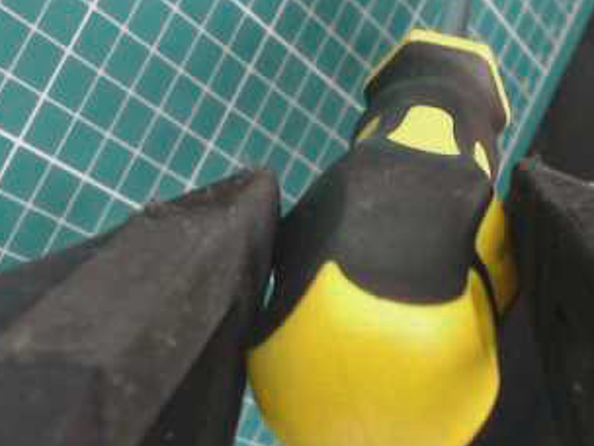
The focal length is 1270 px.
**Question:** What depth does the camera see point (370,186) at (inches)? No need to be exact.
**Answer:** About 5 in.

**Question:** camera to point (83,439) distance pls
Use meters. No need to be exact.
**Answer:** About 0.08 m.

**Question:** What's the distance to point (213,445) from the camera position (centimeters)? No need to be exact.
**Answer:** About 13 cm.

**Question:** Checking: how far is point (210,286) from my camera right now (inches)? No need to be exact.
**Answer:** About 4 in.

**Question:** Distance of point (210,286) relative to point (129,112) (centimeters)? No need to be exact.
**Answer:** About 15 cm.

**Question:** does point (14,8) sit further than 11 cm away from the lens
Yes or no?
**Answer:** Yes.

